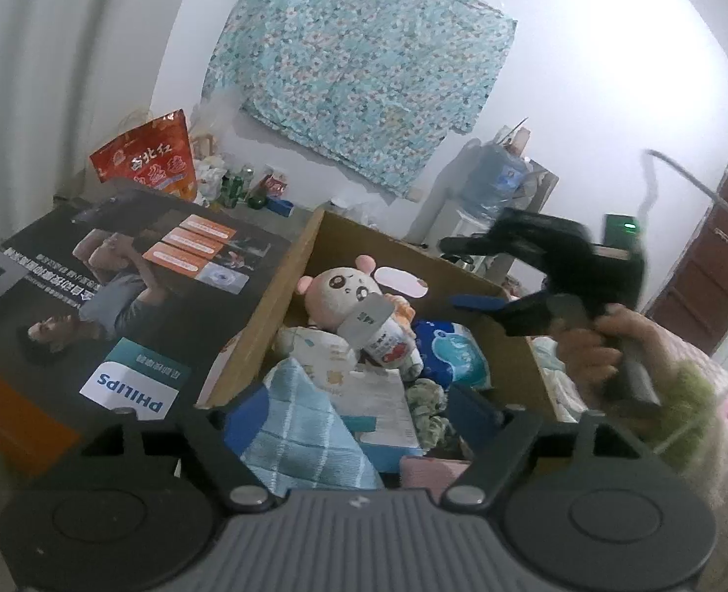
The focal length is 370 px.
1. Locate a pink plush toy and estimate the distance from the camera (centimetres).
(x=342, y=289), 42 centimeters
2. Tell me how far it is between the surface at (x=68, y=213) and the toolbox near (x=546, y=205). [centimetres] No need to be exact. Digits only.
Not in this picture.
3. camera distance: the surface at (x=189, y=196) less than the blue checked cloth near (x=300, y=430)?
No.
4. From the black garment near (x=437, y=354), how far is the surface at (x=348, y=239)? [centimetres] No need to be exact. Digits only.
Not visible.
